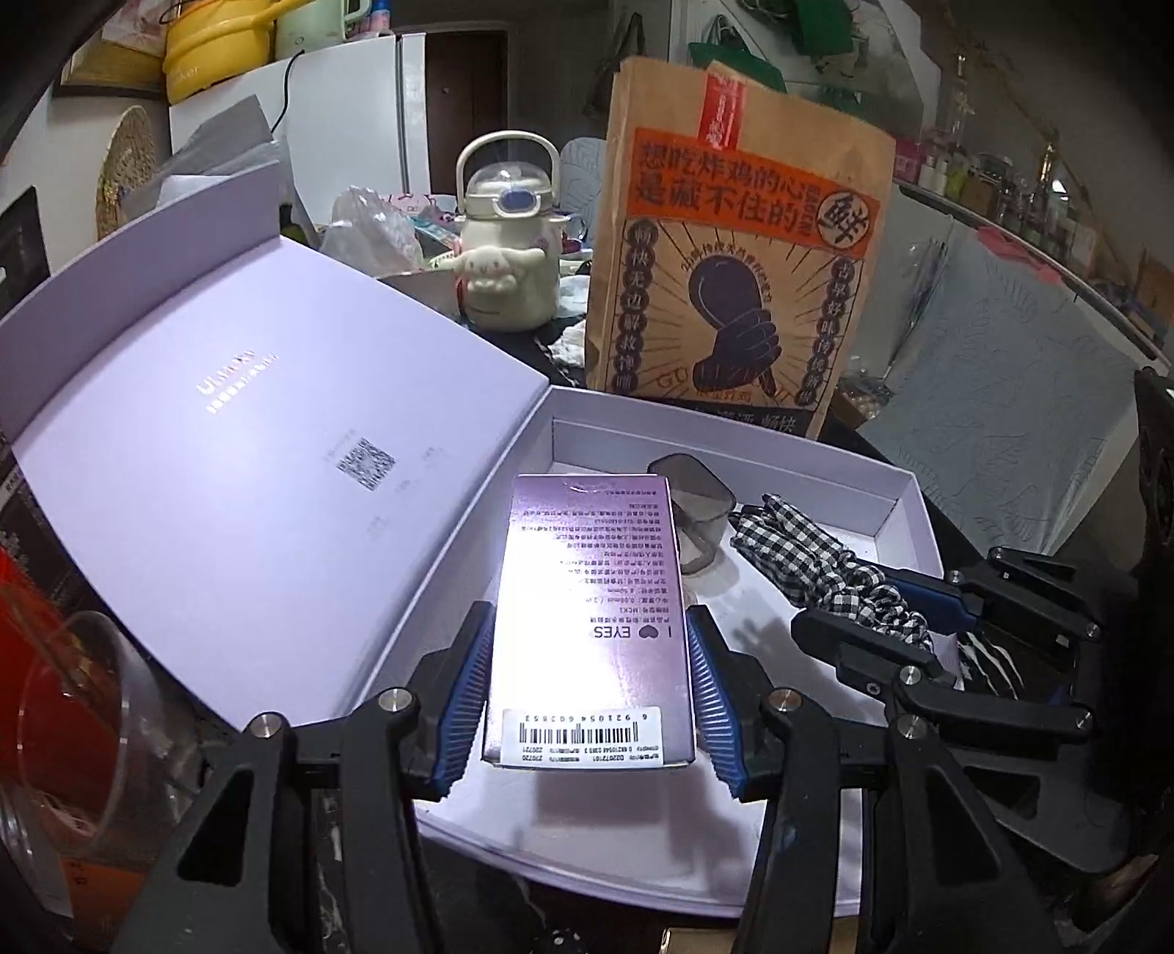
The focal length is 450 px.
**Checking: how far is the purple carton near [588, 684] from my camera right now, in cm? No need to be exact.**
The estimated depth of the purple carton near [588, 684] from the camera is 10 centimeters.

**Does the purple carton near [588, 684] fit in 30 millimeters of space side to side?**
nope

